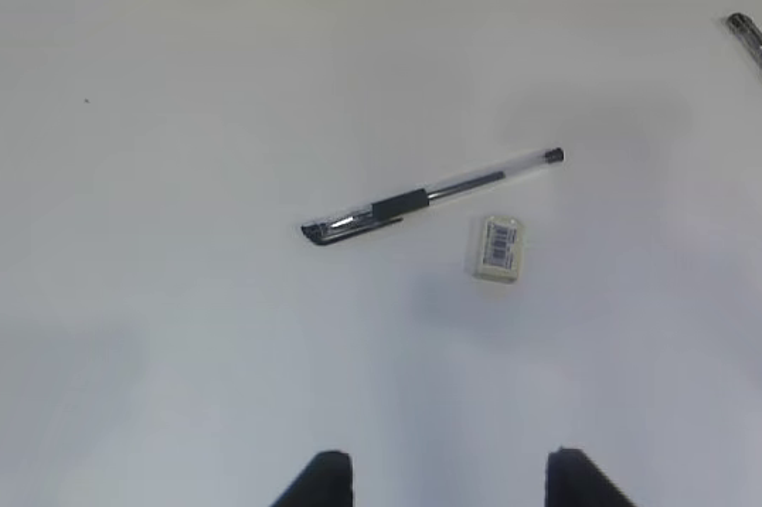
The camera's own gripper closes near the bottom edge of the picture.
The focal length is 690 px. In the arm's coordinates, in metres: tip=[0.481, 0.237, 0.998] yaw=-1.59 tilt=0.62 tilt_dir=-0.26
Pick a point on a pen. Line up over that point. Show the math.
Pen: at (431, 196)
Spot straight below the gripper: (365, 486)
Error right in the picture: about 0.029 m
Error up in the picture: about 0.152 m
Picture right, in the arm's axes = (cos(yaw), sin(yaw)) = (cos(-1.59), sin(-1.59)) = (-0.019, -1.000)
Picture up, in the arm's axes = (-sin(yaw), cos(yaw)) = (1.000, -0.019)
Move = error right * picture right + error up * picture up = 0.029 * (-0.019, -1.000) + 0.152 * (1.000, -0.019) = (0.151, -0.032) m
Target = tip + move = (0.481, 0.237) + (0.151, -0.032) = (0.632, 0.205) m
Distance to move = sqrt(0.151^2 + (-0.032)^2) = 0.154 m
Already lined up (within 0.02 m)? 0.154 >= 0.02, so no
